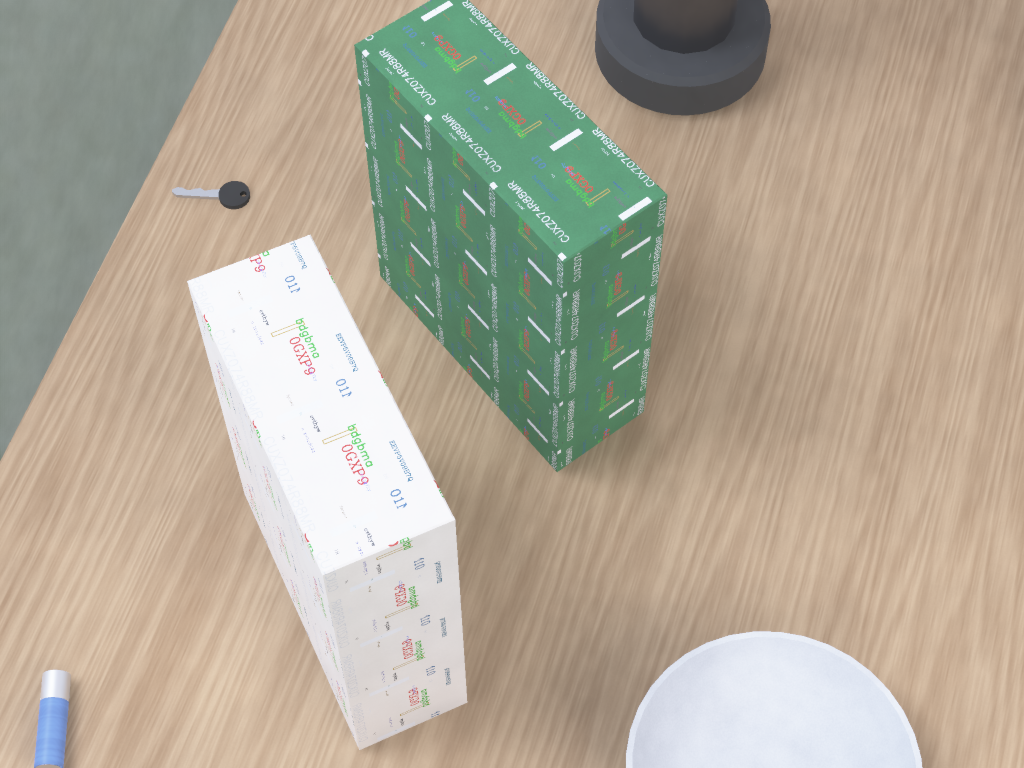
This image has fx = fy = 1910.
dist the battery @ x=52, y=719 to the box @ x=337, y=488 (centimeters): 25.1
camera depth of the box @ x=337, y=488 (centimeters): 80.1
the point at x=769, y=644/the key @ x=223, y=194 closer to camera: point at x=769, y=644
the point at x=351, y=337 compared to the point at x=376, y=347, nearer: point at x=351, y=337
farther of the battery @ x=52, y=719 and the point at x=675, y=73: point at x=675, y=73
